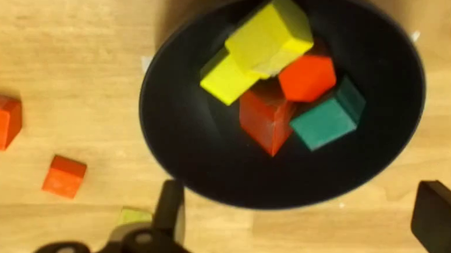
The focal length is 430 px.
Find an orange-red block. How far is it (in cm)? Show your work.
Position in the image: (309, 78)
Edges: (283, 93), (332, 63)
Span in the image = √((332 - 283)² + (93 - 63)²) = 57 px
Actual span ≈ 3.6 cm
Depth = focal length × actual span / span in the image = 430 × 3.6 / 57 = 27.2 cm
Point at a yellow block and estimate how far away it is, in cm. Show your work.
Position in the image: (260, 44)
Edges: (240, 67), (304, 12)
Span in the image = √((304 - 240)² + (67 - 12)²) = 84 px
Actual span ≈ 5.1 cm
Depth = focal length × actual span / span in the image = 430 × 5.1 / 84 = 26.1 cm
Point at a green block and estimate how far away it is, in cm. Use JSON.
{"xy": [325, 121], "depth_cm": 28.8}
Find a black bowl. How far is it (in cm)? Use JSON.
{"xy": [201, 145], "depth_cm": 32.0}
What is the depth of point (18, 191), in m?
0.398
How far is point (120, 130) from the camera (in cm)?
34.8
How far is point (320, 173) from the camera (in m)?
0.320
